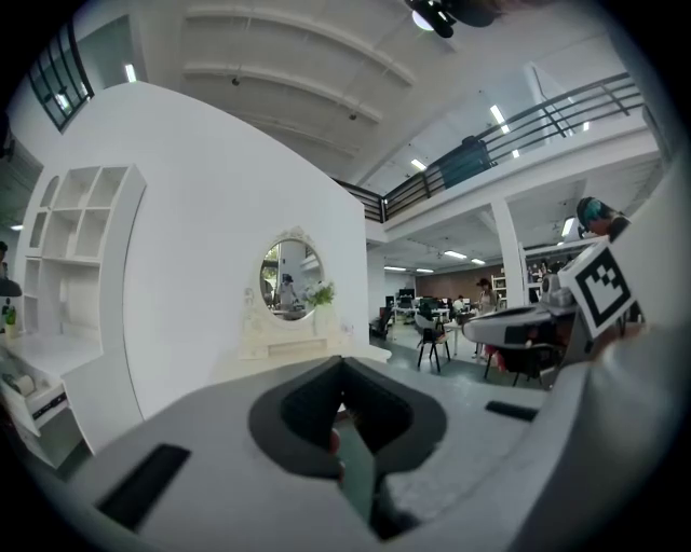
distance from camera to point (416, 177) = 307.6 cm
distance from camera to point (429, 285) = 621.9 cm
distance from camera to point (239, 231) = 91.4 cm
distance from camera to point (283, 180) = 110.8 cm
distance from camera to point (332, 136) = 390.7 cm
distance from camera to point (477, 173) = 194.6 cm
